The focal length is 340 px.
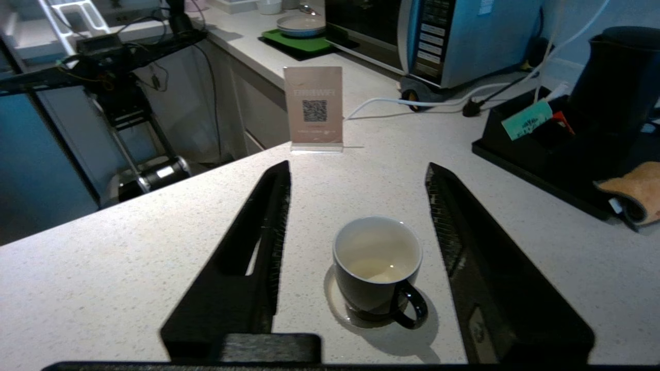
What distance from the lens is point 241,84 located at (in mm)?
1322

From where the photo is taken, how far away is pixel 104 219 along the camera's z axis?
51.7 cm

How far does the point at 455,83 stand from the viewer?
78.9cm

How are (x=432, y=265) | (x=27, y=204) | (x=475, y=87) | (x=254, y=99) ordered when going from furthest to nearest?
(x=27, y=204), (x=254, y=99), (x=475, y=87), (x=432, y=265)

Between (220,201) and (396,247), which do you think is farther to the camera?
(220,201)

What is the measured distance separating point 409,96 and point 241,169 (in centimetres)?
42.1

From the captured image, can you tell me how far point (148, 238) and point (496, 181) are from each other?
1.830 feet

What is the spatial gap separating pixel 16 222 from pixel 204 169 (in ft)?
2.77

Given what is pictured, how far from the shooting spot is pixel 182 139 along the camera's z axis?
175.5 centimetres

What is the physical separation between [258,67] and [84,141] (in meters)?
1.03

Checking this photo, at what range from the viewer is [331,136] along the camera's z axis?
645 millimetres

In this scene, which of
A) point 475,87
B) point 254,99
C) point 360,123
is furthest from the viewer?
point 254,99

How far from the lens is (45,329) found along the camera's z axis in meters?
0.38

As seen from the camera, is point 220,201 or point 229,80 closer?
point 220,201

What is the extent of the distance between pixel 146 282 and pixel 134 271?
30 mm

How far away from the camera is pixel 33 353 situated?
358 mm

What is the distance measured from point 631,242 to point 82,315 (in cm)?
71.7

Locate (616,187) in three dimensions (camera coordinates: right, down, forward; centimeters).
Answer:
(41.8, -0.4, 48.4)

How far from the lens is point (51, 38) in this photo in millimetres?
1277

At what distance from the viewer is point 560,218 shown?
1.638ft

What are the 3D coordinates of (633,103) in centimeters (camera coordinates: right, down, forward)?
(52.2, -14.8, 56.9)

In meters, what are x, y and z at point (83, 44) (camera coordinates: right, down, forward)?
(-0.762, -0.450, 1.028)

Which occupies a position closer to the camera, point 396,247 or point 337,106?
point 396,247
